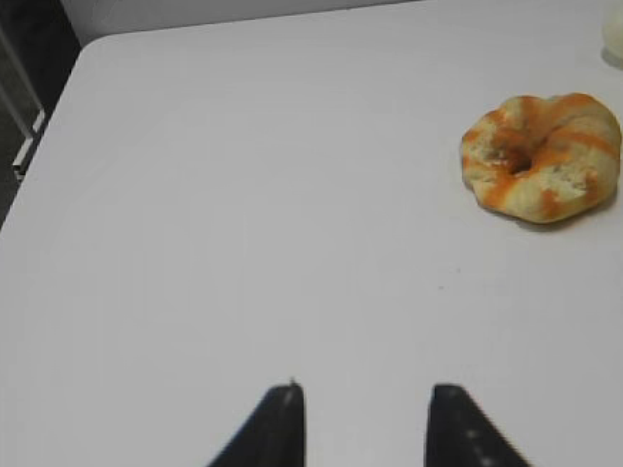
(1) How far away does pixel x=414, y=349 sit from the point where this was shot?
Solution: 39.0 centimeters
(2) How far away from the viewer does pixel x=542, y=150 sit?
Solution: 45.0 centimeters
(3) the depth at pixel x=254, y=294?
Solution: 43.9 centimeters
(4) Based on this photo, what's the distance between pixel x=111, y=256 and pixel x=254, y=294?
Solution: 11.0 centimeters
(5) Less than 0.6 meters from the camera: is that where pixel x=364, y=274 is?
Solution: yes
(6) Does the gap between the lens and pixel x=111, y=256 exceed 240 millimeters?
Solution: yes
